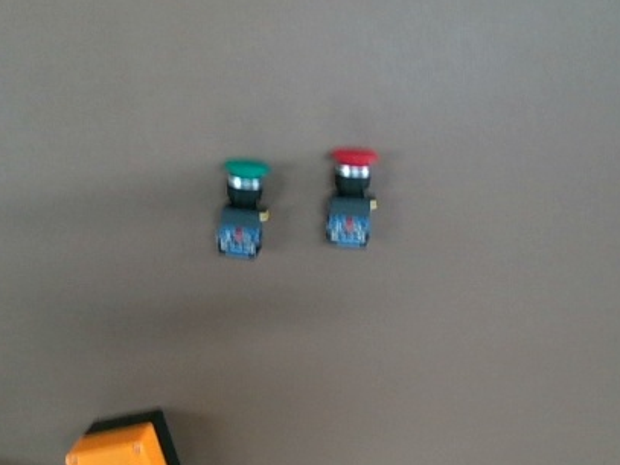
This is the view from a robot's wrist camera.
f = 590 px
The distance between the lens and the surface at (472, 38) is 482mm.
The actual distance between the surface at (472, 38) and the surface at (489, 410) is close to 334mm.
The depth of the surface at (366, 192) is 509mm.
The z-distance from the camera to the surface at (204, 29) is 489mm.
